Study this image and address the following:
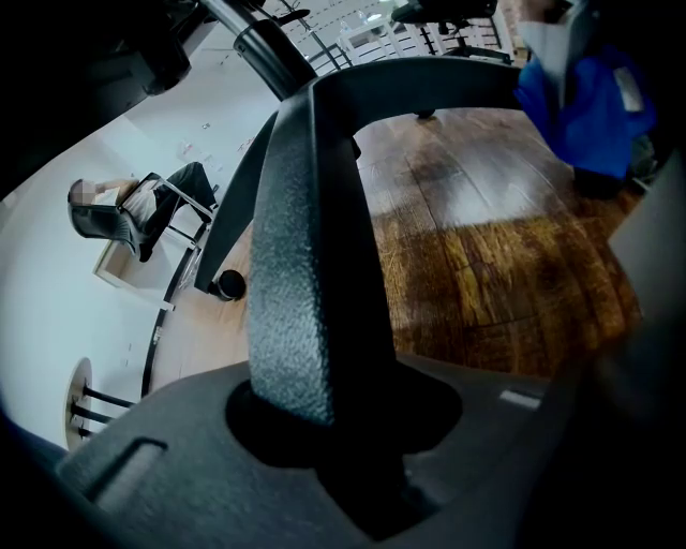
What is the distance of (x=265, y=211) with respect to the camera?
10.1 cm

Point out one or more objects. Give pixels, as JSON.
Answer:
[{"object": "cloth", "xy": [590, 102]}]

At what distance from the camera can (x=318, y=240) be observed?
0.275 ft

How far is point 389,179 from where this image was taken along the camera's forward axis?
217 mm

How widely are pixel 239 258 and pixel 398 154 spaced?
1.470ft

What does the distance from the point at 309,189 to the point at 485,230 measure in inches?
6.20

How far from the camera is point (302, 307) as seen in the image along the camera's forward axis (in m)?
0.08

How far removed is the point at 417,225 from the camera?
0.527ft

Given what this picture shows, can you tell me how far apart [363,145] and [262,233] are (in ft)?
1.21

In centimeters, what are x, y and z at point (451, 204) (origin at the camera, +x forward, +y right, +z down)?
(14.9, 12.0, -7.2)

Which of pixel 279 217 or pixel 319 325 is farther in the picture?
pixel 279 217

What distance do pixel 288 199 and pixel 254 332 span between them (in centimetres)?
8.5

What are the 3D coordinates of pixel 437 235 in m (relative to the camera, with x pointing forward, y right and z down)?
(0.144, 0.095, -0.035)

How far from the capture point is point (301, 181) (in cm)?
9.6

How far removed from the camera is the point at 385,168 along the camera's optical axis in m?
0.23

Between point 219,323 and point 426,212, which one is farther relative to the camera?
point 219,323

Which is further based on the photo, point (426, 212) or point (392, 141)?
point (392, 141)

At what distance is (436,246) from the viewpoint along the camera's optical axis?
0.14m
